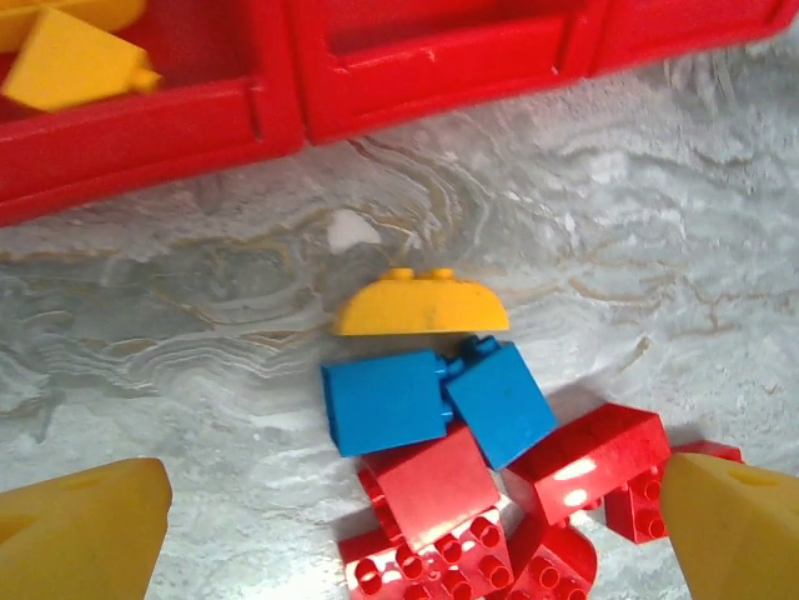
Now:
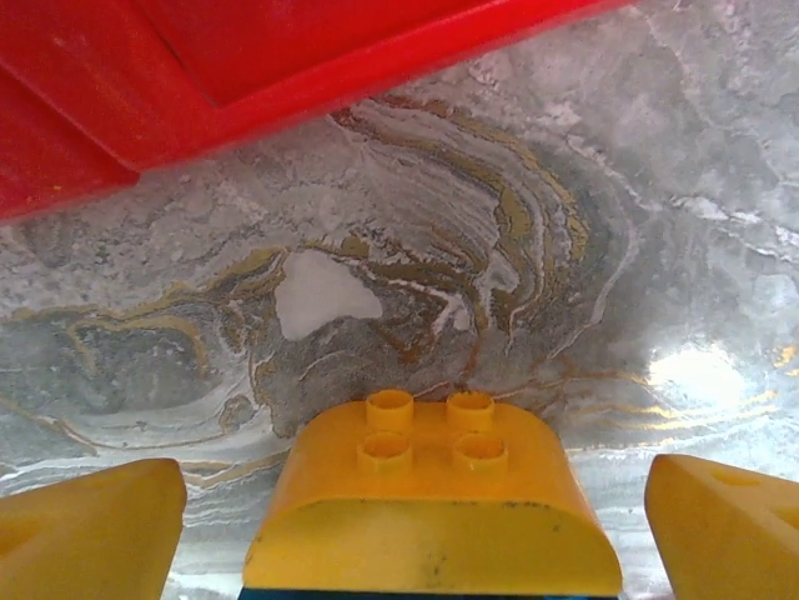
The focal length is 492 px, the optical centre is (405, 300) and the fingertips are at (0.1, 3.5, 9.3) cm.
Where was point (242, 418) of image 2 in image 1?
[305, 300]
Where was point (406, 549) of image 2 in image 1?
[419, 309]
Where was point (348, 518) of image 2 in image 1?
[393, 294]
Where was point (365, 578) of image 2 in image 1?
[400, 325]
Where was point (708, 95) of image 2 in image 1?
[503, 151]
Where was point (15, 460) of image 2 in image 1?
[157, 336]
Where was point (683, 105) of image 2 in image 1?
[495, 155]
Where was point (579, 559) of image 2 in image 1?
[489, 310]
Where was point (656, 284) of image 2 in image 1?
[498, 227]
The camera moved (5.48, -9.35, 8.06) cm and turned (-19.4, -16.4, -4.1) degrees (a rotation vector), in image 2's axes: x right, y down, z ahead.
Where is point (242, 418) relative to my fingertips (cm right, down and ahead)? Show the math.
In image 1: (305, 300)
Lens distortion: small
With the camera's turn undone = (305, 300) rotated by (19.4, 16.4, 4.1) degrees = (453, 125)
Shift in y = 125 - 418 = -293 px
Pixels from centre = 125 - 300 = -175 px
Depth = (focal length * move down - pixels from centre * move ahead) / shift = (492 * (-9.35) - (-175) * 8.06) / (-293) = (-4600.2 - (-1410.5)) / (-293) = -3189.7 / (-293) = 10.9 cm
Right of the camera = (x - centre x) * depth / focal length = (242 - 405) * 10.9 / 492 = -3.6 cm
Down from the camera = (y - centre y) * depth / focal length = (418 - 300) * 10.9 / 492 = 2.6 cm
Offset = (right, down, depth) - fingertips = (-3.6, 2.6, 10.9) - (0.1, 3.5, 9.3) = (-3.7, -0.9, 1.6) cm
Between the fingers? no
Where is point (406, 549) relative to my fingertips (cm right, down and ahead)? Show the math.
In image 1: (419, 309)
Lens distortion: small
With the camera's turn undone = (419, 309) rotated by (19.4, 16.4, 4.1) degrees = (577, 138)
Shift in y = 138 - 549 = -411 px
Pixels from centre = 138 - 300 = -162 px
Depth = (focal length * move down - pixels from centre * move ahead) / shift = (492 * (-9.35) - (-162) * 8.06) / (-411) = (-4600.2 - (-1305.72)) / (-411) = -3294.48 / (-411) = 8.0 cm
Right of the camera = (x - centre x) * depth / focal length = (406 - 405) * 8.0 / 492 = 0.0 cm
Down from the camera = (y - centre y) * depth / focal length = (549 - 300) * 8.0 / 492 = 4.0 cm
Offset = (right, down, depth) - fingertips = (0.0, 4.0, 8.0) - (0.1, 3.5, 9.3) = (-0.1, 0.5, -1.3) cm
Between the fingers? yes
